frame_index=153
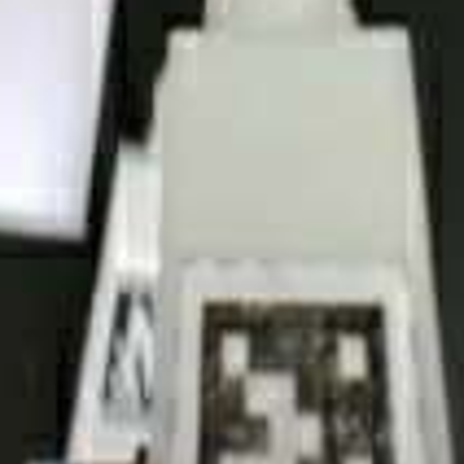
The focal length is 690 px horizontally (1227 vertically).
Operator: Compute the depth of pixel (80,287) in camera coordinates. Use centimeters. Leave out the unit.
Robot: 21.8
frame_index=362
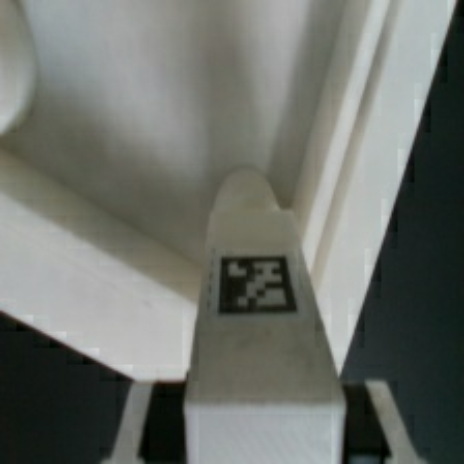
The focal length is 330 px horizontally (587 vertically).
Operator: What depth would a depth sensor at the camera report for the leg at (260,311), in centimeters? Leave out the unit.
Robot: 7.7
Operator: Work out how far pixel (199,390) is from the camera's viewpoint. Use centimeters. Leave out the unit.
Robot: 6.4
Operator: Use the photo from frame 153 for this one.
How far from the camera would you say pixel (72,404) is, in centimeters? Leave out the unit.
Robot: 20.8
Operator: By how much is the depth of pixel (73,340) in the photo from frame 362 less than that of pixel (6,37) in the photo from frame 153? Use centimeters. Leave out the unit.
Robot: 11.6
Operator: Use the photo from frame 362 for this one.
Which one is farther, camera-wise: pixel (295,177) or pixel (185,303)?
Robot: pixel (295,177)
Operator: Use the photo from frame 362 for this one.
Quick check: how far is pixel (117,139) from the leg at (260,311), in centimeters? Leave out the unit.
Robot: 10.0
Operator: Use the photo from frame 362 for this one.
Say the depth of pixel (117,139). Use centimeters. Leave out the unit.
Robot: 15.0
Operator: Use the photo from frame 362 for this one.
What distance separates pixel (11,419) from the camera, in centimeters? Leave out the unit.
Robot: 16.8
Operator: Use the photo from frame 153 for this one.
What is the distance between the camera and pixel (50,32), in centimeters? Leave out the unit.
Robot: 24.7
